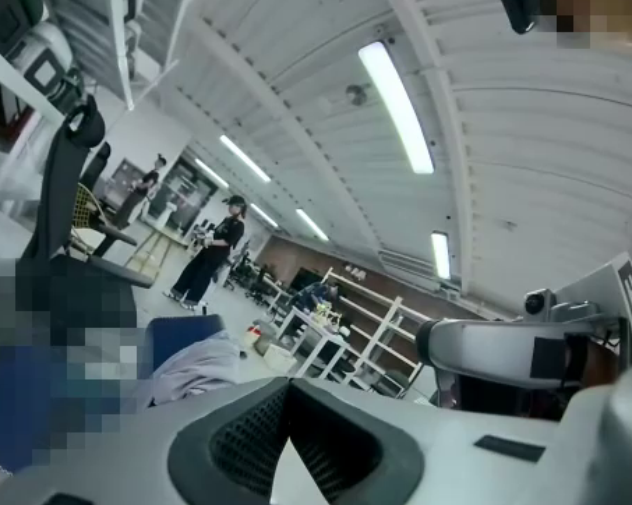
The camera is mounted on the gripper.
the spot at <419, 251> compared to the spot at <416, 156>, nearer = the spot at <416, 156>
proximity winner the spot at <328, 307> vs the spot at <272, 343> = the spot at <272, 343>
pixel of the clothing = <202, 363>
